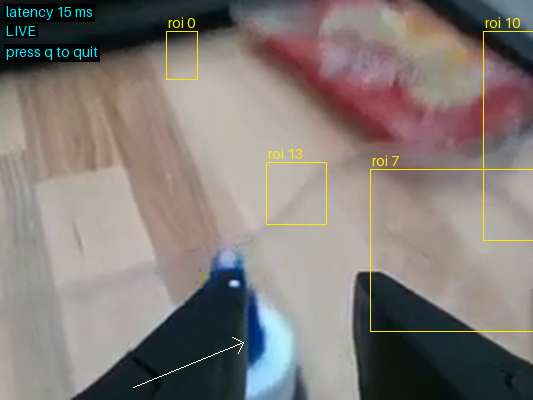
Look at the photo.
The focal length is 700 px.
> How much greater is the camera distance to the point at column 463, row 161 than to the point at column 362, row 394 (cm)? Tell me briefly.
Estimated 24.5 cm.
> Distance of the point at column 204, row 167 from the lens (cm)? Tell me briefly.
Close to 35.0 cm.
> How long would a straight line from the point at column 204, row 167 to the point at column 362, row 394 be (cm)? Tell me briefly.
Estimated: 25.7 cm.
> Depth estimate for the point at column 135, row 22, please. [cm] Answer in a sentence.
Its depth is about 42.6 cm.
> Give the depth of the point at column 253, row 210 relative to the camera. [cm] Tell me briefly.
Roughly 32.6 cm from the viewpoint.
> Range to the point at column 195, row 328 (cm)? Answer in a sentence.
The point at column 195, row 328 sits about 8.2 cm away.
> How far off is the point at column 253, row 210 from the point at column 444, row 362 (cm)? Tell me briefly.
Roughly 25.2 cm.
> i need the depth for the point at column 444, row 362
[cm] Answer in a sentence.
The camera is 7.5 cm from the point at column 444, row 362.
